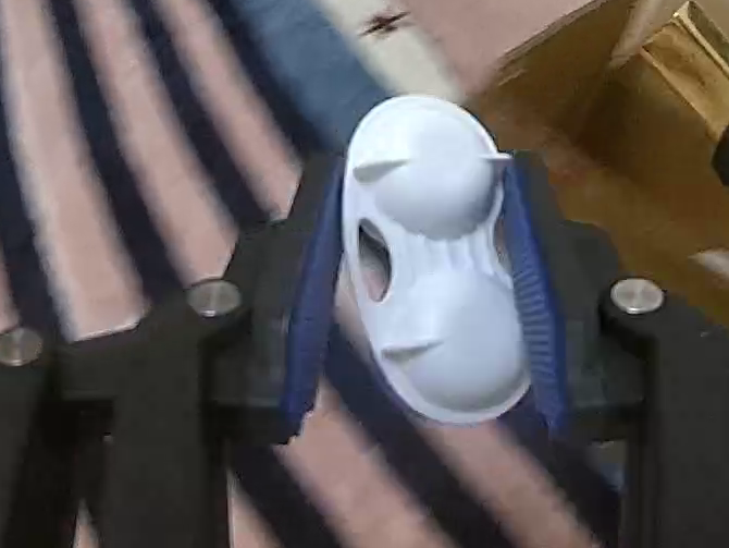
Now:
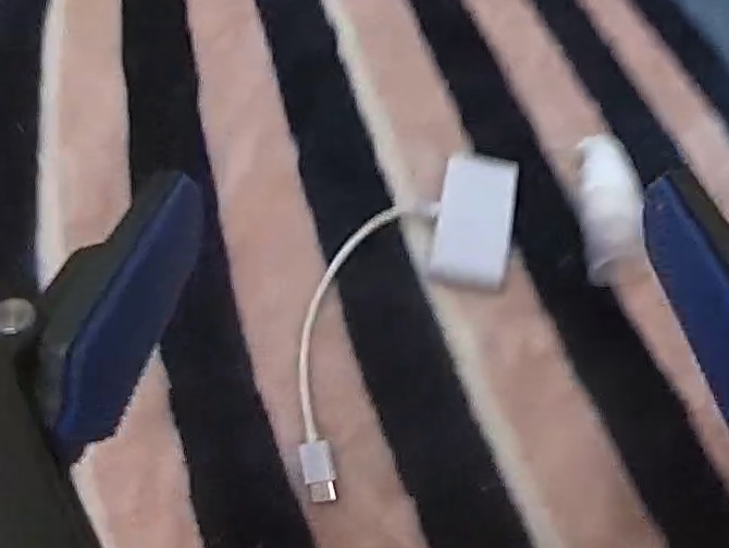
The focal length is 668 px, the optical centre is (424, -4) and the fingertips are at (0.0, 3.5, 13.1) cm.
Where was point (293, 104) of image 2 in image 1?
[14, 283]
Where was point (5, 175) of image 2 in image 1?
out of view
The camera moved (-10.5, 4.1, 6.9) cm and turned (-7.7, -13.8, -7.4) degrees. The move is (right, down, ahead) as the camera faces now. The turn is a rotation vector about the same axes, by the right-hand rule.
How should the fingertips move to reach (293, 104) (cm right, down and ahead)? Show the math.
Match in image 1: (14, 283)
Lens distortion: too large to triangulate
Depth: about 27.6 cm
Right of the camera: about -5.6 cm
Down from the camera: about 4.5 cm
Offset = (right, down, depth) - fingertips = (-5.6, 4.5, 27.6) - (0.0, 3.5, 13.1) = (-5.6, 1.0, 14.5) cm
Is that point where the fingertips would close? no
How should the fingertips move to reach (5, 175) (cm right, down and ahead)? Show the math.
Match in image 1: out of view, so can't triangulate
Depth: about 22.0 cm
Right of the camera: about -16.6 cm
Down from the camera: about 7.1 cm
Offset = (right, down, depth) - fingertips = (-16.6, 7.1, 22.0) - (0.0, 3.5, 13.1) = (-16.6, 3.6, 8.9) cm
Is that point where the fingertips would close? no
